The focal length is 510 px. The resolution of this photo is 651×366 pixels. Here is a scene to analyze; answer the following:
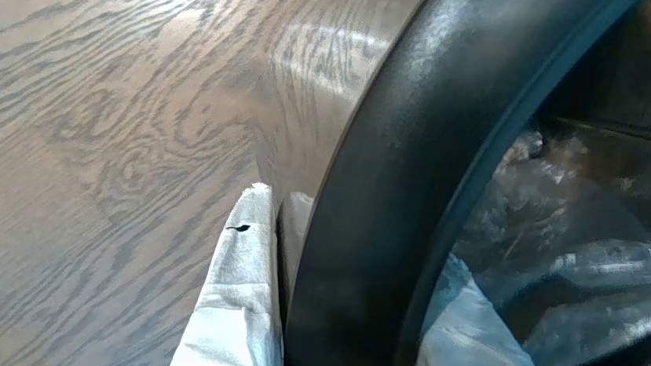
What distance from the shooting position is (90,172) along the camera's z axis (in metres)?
0.510

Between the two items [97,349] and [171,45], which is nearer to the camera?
[171,45]

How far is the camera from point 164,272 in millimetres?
540

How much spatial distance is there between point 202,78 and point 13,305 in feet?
1.108

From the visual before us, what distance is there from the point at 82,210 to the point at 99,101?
0.118 m

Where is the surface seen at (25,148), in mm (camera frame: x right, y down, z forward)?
(-309, -37, 501)

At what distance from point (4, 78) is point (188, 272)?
268mm

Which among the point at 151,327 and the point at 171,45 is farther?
the point at 151,327

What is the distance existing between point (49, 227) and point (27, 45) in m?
0.186

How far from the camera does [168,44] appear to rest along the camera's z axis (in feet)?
1.602

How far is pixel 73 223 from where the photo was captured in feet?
1.711

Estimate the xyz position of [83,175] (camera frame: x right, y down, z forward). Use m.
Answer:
(-0.252, -0.008, 0.511)

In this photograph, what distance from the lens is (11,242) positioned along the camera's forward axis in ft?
1.714

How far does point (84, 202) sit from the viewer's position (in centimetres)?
51.7

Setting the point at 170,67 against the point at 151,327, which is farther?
the point at 151,327

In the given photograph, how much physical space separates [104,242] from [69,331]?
122 mm

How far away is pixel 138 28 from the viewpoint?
0.483m

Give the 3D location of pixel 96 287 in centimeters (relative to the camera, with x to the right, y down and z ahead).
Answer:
(-25.6, 11.6, 54.0)

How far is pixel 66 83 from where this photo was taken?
490 millimetres

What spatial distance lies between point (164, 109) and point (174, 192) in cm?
8.5

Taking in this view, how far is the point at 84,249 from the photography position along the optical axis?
52.9cm
